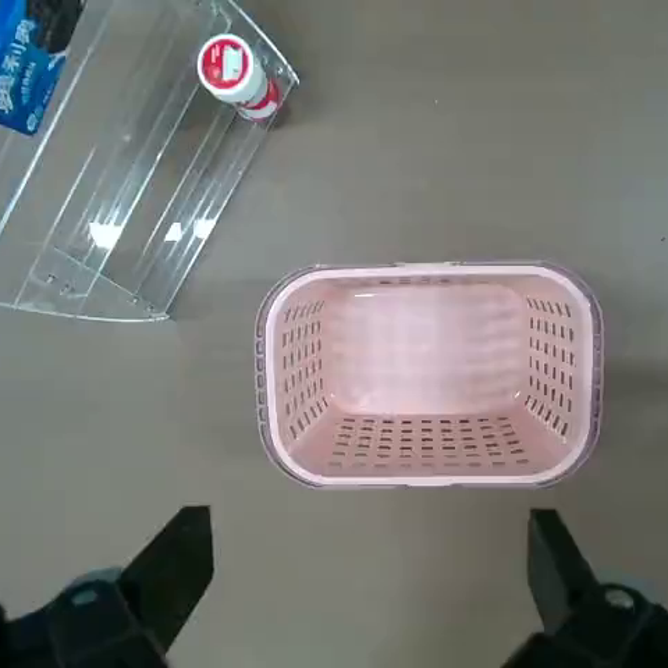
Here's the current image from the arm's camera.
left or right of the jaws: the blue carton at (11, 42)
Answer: left
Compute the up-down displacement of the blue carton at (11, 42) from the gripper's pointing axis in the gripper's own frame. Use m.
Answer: 0.226 up
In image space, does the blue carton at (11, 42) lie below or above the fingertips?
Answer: above
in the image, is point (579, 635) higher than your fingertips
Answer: no
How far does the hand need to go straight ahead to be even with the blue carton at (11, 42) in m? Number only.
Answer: 0.235
